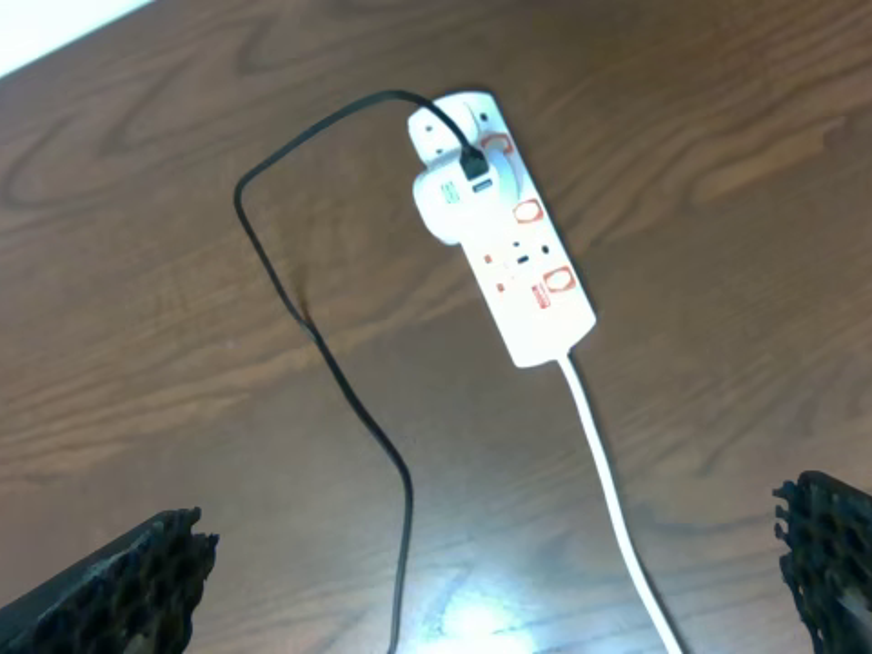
1. How far forward along the gripper's pointing direction does the white adapter at pixel column 484, row 215 sit relative to the gripper's fingertips?
Approx. 31.7cm.
2. Could you work out how far sideways the hand must move to line up with the white adapter at pixel column 484, row 215?
0.8cm right, more or less.
